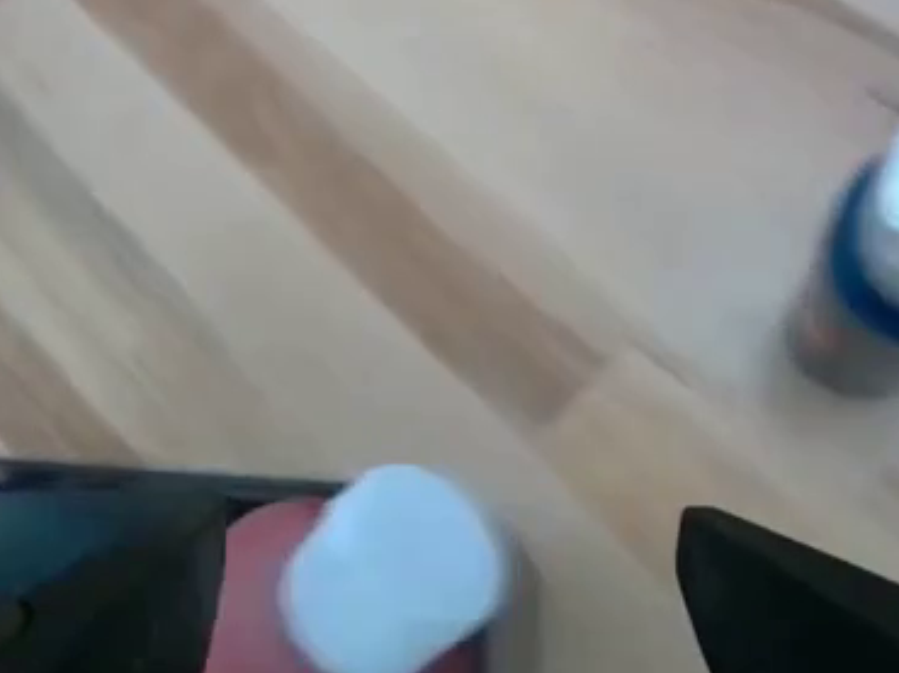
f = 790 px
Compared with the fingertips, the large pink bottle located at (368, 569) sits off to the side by 1.3 centimeters left.
